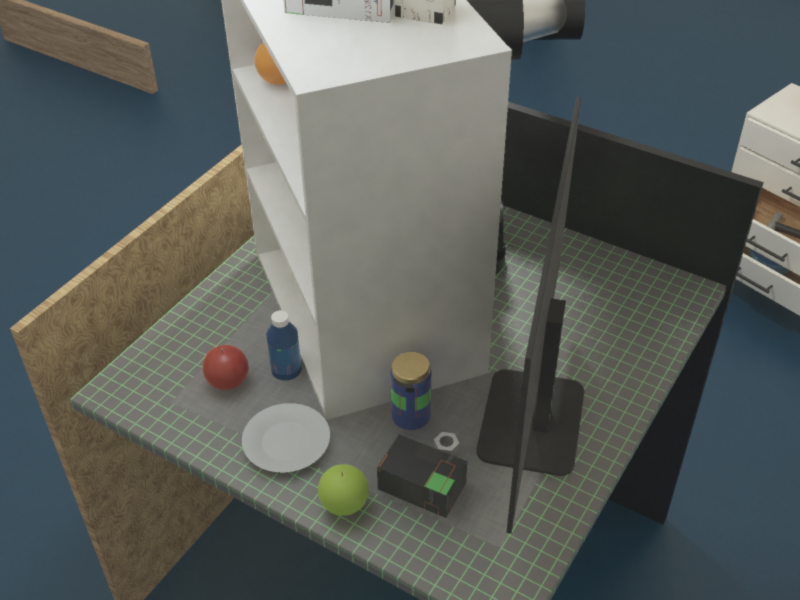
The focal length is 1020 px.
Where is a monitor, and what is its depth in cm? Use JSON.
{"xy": [505, 386], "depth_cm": 188.2}
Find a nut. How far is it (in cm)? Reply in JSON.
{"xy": [447, 439], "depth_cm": 179.3}
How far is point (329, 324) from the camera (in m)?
1.684
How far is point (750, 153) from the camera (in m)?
3.136
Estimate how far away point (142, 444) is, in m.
1.829
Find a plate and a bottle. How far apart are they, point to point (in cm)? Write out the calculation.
Plate: pixel (285, 437), depth ~ 180.8 cm
Bottle: pixel (283, 347), depth ~ 185.1 cm
Gap in the image plane ~ 15.7 cm
Depth gap = 185.1 - 180.8 = 4.3 cm
Total distance = sqrt(gap in the image plane**2 + depth gap**2) = sqrt(15.7**2 + 4.3**2) = 16.3 cm
